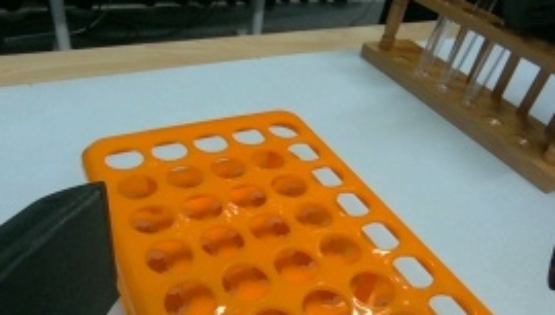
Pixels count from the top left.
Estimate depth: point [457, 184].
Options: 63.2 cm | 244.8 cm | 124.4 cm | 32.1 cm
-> 32.1 cm
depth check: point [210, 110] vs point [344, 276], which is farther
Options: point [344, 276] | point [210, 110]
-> point [210, 110]
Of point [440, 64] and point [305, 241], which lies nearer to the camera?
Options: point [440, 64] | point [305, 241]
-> point [305, 241]
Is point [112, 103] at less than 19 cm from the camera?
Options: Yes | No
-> No
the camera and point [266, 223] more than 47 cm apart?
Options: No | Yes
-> No
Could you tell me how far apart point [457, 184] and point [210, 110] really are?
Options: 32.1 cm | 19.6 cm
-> 19.6 cm
